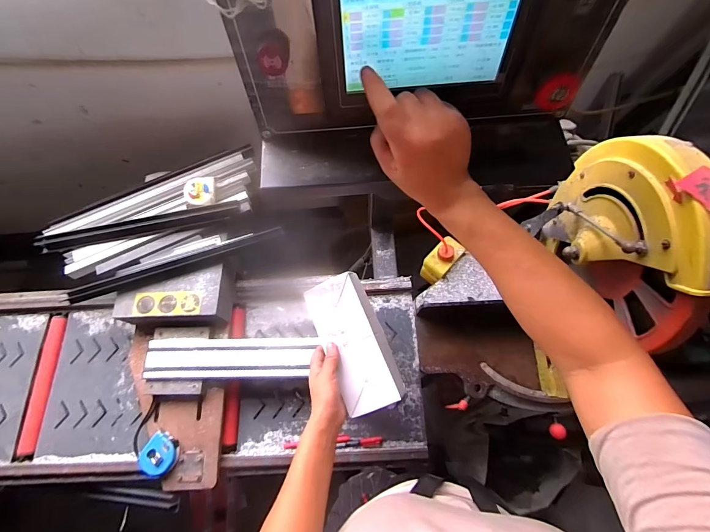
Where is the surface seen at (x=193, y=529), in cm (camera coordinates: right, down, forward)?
(-57.6, 94.1, 125.4)

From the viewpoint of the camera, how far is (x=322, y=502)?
1.550 feet

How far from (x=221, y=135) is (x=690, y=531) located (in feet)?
4.35

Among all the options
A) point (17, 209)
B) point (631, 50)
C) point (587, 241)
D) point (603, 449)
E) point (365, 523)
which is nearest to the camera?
point (603, 449)

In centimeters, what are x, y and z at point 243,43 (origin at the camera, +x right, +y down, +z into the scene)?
(-10.4, -20.7, 32.7)

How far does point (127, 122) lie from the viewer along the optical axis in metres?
1.05

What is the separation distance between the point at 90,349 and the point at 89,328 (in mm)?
53

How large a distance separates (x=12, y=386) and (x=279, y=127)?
3.006ft

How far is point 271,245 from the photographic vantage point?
3.451 feet

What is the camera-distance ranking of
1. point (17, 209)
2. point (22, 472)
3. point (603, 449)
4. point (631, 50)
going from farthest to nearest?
point (17, 209) > point (631, 50) > point (22, 472) > point (603, 449)

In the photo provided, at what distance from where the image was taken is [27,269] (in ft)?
5.33

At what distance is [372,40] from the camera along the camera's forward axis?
32.1 centimetres

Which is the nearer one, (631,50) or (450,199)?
(450,199)

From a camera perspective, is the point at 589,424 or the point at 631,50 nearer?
the point at 589,424

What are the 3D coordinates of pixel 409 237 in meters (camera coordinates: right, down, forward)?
(0.143, -0.074, 0.919)

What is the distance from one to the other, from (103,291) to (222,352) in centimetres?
30.2

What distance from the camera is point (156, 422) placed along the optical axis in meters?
0.72

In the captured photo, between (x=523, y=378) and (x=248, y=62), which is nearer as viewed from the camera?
(x=248, y=62)

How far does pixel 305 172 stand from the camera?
0.40 metres

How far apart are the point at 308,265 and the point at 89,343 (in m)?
0.60

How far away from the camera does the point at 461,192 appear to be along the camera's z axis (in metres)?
0.35

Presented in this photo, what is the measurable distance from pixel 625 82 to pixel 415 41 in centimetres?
89.5

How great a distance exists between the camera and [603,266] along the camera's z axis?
0.55m
